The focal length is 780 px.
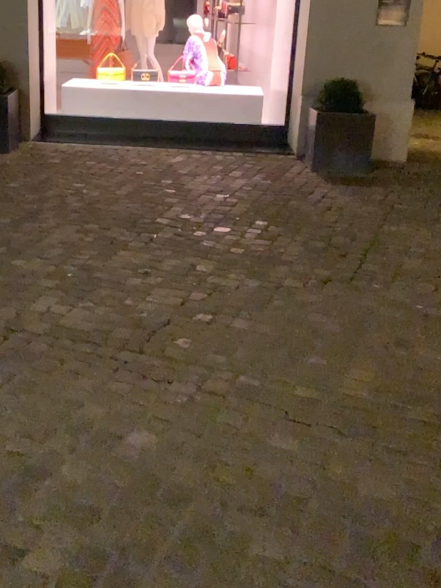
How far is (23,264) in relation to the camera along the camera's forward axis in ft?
13.5

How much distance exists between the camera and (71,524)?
2132mm

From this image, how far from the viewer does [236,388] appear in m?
2.98

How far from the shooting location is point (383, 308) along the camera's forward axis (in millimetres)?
3806

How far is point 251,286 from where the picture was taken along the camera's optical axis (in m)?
4.01

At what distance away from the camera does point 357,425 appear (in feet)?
9.11

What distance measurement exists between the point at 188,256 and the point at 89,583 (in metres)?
2.61

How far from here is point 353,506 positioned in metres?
2.33

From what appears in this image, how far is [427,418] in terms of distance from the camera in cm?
285

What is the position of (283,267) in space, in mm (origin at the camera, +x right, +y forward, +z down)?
(345, 4268, -144)

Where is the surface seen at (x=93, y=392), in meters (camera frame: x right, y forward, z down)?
(-0.47, 2.87, 0.36)

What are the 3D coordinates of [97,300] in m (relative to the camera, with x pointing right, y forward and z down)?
(-0.59, 3.71, 0.03)

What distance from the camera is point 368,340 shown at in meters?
3.45
